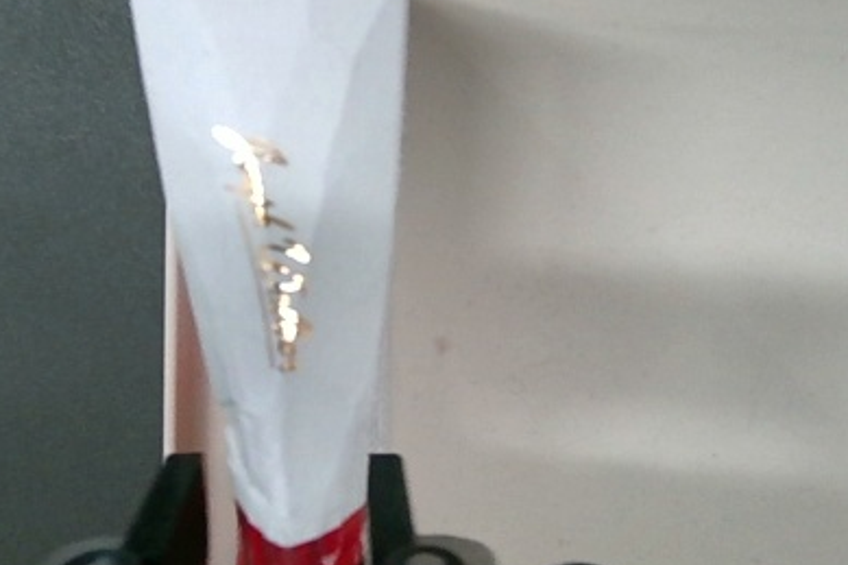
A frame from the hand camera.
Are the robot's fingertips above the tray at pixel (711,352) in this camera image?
no
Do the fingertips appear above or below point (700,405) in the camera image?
below
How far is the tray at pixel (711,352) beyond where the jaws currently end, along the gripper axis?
0.050 m
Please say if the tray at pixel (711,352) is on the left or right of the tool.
right
